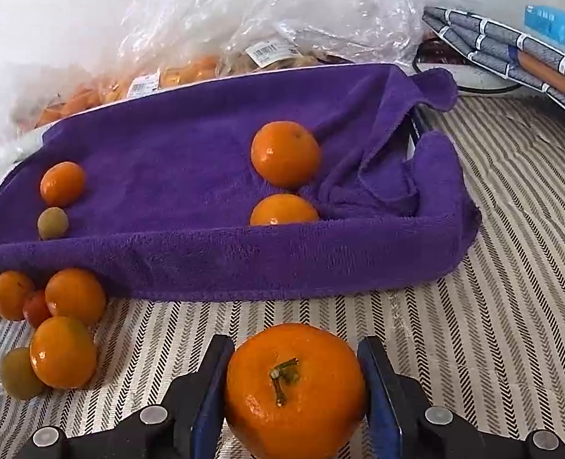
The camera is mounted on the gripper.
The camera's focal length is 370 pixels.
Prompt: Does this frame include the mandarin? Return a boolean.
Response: True

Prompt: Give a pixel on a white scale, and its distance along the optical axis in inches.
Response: No white scale in view

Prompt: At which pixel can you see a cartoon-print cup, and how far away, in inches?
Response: Not in frame

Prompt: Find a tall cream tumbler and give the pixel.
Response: Not in view

